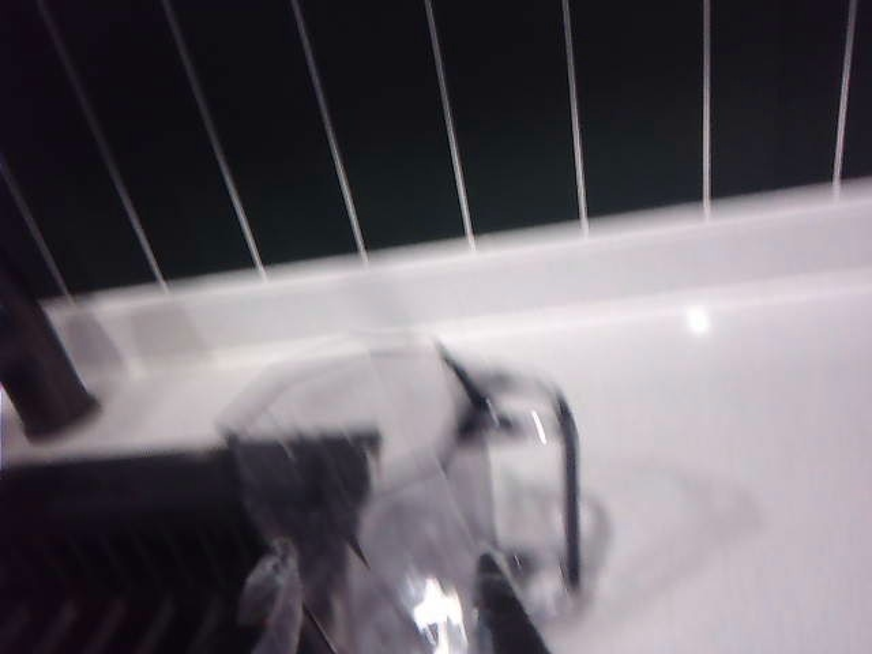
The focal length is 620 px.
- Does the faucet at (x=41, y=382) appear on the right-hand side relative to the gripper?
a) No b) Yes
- a
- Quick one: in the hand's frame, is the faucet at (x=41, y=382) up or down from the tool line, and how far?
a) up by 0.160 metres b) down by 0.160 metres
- b
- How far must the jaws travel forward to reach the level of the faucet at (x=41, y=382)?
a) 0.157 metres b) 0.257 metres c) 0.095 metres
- b
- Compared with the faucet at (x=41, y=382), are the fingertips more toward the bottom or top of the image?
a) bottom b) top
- a
